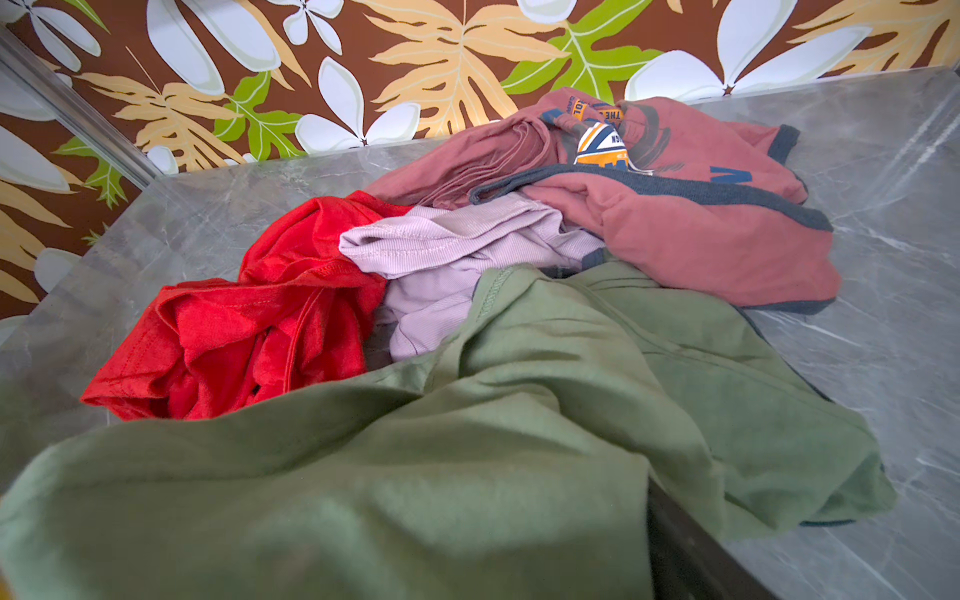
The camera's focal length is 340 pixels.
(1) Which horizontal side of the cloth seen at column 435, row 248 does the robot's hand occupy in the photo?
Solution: right
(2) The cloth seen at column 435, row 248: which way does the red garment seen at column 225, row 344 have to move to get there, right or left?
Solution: right
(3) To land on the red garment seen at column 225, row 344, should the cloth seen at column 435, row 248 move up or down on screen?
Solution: down
